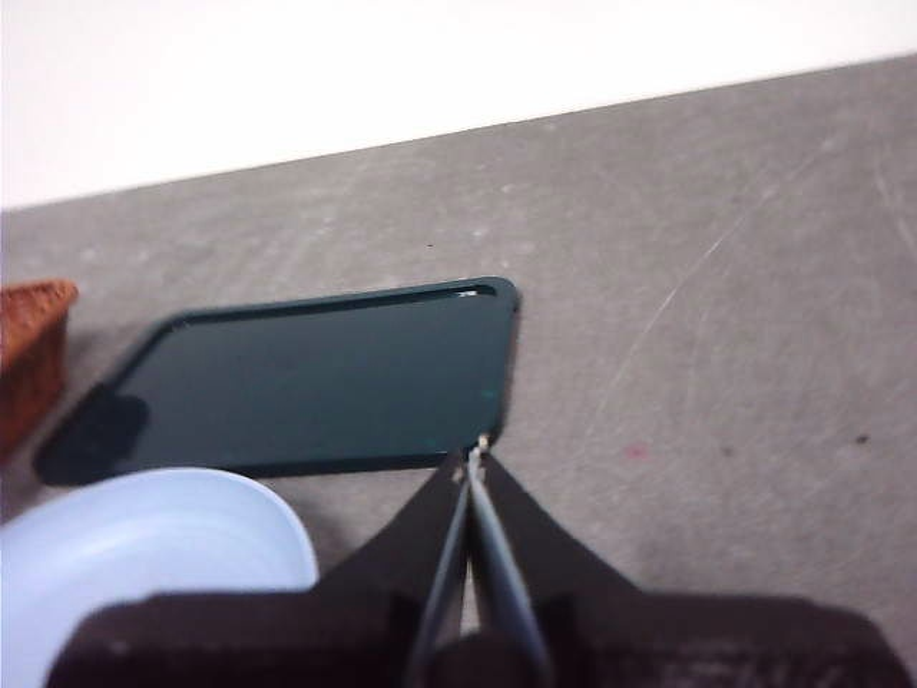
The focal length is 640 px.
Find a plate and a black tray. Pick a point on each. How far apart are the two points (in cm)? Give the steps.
Plate: at (145, 539), depth ≈ 30.1 cm
Black tray: at (301, 377), depth ≈ 37.9 cm
Difference in the image plane ≈ 8.8 cm
Depth difference = 37.9 - 30.1 = 7.8 cm
Straight-line distance = √(difference in the image plane² + depth difference²) = √(8.8² + 7.8²) = 11.8 cm
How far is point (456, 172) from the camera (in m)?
0.63
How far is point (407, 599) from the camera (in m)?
0.07
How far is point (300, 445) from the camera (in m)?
0.33
